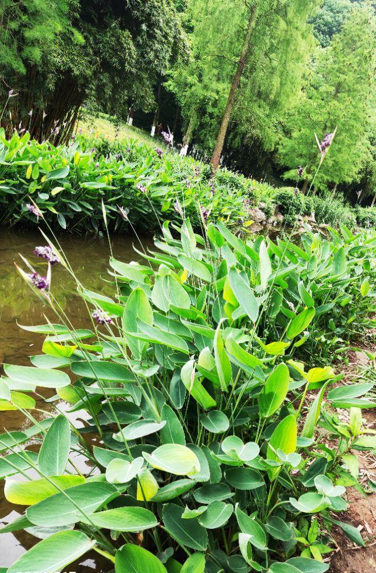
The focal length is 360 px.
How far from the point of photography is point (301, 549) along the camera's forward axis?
3.74 ft

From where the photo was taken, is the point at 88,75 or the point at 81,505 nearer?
the point at 81,505

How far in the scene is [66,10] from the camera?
6.30 meters

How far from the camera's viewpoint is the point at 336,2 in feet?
160

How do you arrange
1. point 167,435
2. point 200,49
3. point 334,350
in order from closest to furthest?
1. point 167,435
2. point 334,350
3. point 200,49

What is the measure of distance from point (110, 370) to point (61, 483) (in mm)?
359

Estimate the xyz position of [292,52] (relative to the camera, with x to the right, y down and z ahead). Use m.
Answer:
(4.18, -9.38, 14.24)

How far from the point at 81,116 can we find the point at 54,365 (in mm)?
10440

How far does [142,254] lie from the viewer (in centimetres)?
196

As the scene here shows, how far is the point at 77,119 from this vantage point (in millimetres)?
8289

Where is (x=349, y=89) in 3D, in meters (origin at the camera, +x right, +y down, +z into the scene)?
(9.56, -11.60, 20.98)

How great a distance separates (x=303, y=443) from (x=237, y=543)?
0.40m

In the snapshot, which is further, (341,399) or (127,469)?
(341,399)

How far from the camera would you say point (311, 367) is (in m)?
2.23

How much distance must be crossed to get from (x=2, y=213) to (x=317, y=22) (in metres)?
51.5

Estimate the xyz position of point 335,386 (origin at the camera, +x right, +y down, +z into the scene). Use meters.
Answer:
(0.90, 0.61, 2.17)

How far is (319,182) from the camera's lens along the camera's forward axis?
22.8 m

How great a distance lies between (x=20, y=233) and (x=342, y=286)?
11.1 feet

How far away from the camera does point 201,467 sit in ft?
3.23

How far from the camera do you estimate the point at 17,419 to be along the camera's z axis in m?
1.69

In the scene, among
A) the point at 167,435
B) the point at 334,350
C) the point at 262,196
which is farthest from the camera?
the point at 262,196

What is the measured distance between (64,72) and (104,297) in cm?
833

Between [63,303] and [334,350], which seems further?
[63,303]
